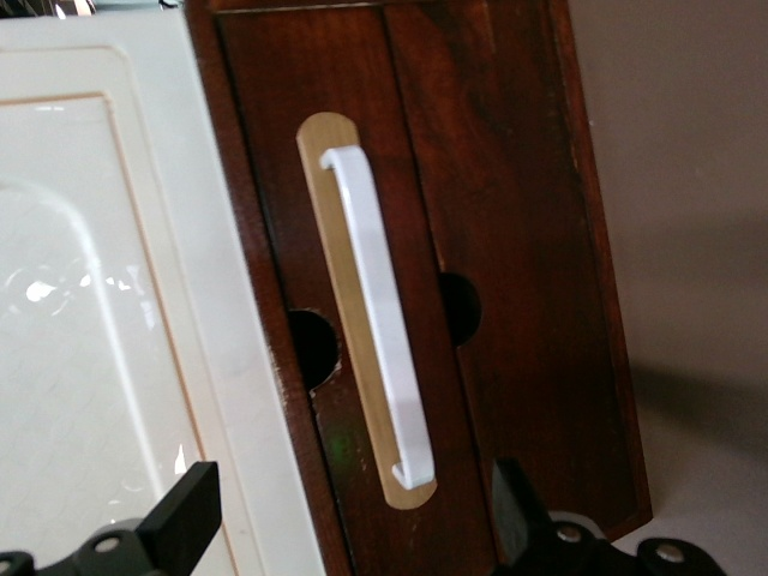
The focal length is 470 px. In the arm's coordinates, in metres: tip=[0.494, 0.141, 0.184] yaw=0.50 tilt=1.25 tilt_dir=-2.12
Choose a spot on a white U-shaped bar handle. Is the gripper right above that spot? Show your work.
White U-shaped bar handle: at (376, 312)
Where the gripper would land: (724, 316)
Error right in the image: about -0.053 m
Error up in the image: about 0.010 m
Image right, in the arm's axes = (cos(yaw), sin(yaw)) = (cos(0.50), sin(0.50)) = (0.878, 0.479)
Image up, in the arm's axes = (-sin(yaw), cos(yaw)) = (-0.479, 0.878)
Move = error right * image right + error up * image up = -0.053 * (0.878, 0.479) + 0.010 * (-0.479, 0.878) = (-0.051, -0.017) m
Target = tip + move = (0.494, 0.141) + (-0.051, -0.017) = (0.443, 0.124) m
Length of the move = sqrt((-0.051)^2 + (-0.017)^2) = 0.054 m
Lined up (within 0.02 m)? 0.054 >= 0.02, so no
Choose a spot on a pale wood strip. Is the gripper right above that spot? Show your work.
Pale wood strip: at (340, 228)
Where the gripper would land: (724, 316)
Error right in the image: about -0.094 m
Error up in the image: about 0.031 m
Image right, in the arm's axes = (cos(yaw), sin(yaw)) = (cos(0.50), sin(0.50)) = (0.878, 0.479)
Image up, in the arm's axes = (-sin(yaw), cos(yaw)) = (-0.479, 0.878)
Move = error right * image right + error up * image up = -0.094 * (0.878, 0.479) + 0.031 * (-0.479, 0.878) = (-0.097, -0.018) m
Target = tip + move = (0.494, 0.141) + (-0.097, -0.018) = (0.397, 0.123) m
Length of the move = sqrt((-0.097)^2 + (-0.018)^2) = 0.099 m
Lined up (within 0.02 m)? 0.099 >= 0.02, so no
